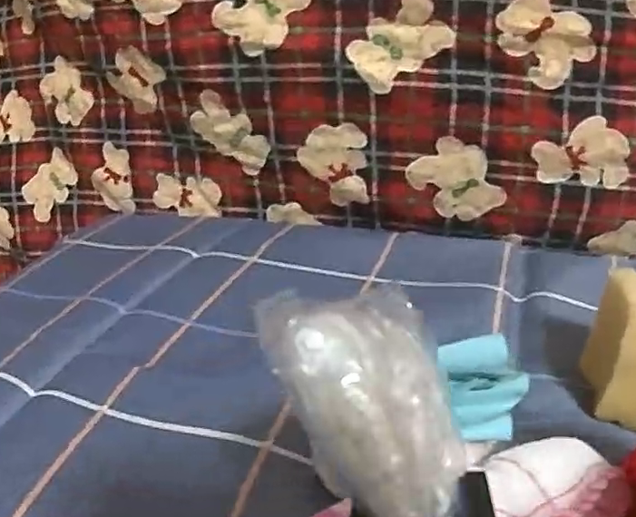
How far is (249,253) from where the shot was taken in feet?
1.372

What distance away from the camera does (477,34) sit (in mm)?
358

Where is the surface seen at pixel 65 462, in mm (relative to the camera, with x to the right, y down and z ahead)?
(-115, 83, 215)

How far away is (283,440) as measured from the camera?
22.5 centimetres

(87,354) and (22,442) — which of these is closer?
(22,442)

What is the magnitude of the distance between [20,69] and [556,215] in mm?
550

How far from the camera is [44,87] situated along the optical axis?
1.680 ft

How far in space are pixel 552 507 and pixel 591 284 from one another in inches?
10.32

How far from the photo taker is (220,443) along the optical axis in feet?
0.738

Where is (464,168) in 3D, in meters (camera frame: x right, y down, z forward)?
(0.108, -0.071, 0.409)

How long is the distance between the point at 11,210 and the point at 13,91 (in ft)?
0.440

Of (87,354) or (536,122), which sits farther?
(536,122)

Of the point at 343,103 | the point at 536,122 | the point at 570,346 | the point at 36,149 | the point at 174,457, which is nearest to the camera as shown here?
the point at 174,457

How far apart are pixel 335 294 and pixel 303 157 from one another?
0.140m

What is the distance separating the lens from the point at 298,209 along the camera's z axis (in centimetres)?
48.6

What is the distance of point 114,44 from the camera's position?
1.457 feet

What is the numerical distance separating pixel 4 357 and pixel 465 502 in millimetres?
294

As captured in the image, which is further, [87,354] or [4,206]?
[4,206]

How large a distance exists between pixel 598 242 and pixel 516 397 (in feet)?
0.904

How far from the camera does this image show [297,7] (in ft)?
1.270

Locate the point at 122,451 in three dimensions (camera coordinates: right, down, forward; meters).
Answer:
(-0.088, 0.080, 0.223)

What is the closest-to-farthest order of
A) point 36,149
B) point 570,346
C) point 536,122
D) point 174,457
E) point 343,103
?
point 174,457 → point 570,346 → point 536,122 → point 343,103 → point 36,149

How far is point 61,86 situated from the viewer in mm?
504
